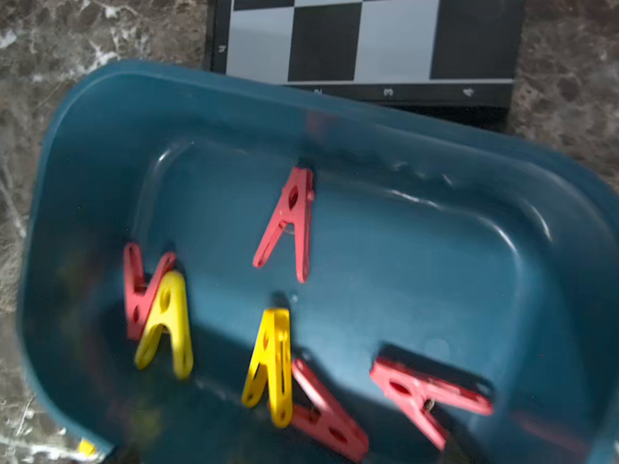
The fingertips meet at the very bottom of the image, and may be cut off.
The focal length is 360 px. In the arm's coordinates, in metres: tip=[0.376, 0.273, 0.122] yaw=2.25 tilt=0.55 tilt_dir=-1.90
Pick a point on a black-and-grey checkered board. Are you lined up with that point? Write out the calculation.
Black-and-grey checkered board: at (376, 11)
Where the gripper would land: (346, 353)
Error right in the image ≈ 0.018 m
Error up in the image ≈ 0.149 m
Image right, in the arm's axes = (cos(yaw), sin(yaw)) = (cos(2.25), sin(2.25)) = (-0.628, 0.778)
Image up, in the arm's axes = (-sin(yaw), cos(yaw)) = (-0.778, -0.628)
Move = error right × image right + error up × image up = 0.018 × (-0.628, 0.778) + 0.149 × (-0.778, -0.628) = (-0.127, -0.080) m
Goal = tip + move = (0.376, 0.273) + (-0.127, -0.080) = (0.249, 0.193) m
Length of the move = √((-0.127)² + (-0.080)²) = 0.150 m
Lined up (within 0.02 m)? 0.150 ≥ 0.02, so no
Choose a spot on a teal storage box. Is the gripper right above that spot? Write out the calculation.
Teal storage box: at (58, 191)
Where the gripper would land: (346, 353)
Error right in the image ≈ -0.134 m
Error up in the image ≈ 0.079 m
Image right, in the arm's axes = (cos(yaw), sin(yaw)) = (cos(2.25), sin(2.25)) = (-0.628, 0.778)
Image up, in the arm's axes = (-sin(yaw), cos(yaw)) = (-0.778, -0.628)
Move = error right × image right + error up × image up = -0.134 × (-0.628, 0.778) + 0.079 × (-0.778, -0.628) = (0.023, -0.154) m
Goal = tip + move = (0.376, 0.273) + (0.023, -0.154) = (0.399, 0.119) m
Length of the move = √(0.023² + (-0.154)²) = 0.156 m
Lined up (within 0.02 m)? 0.156 ≥ 0.02, so no
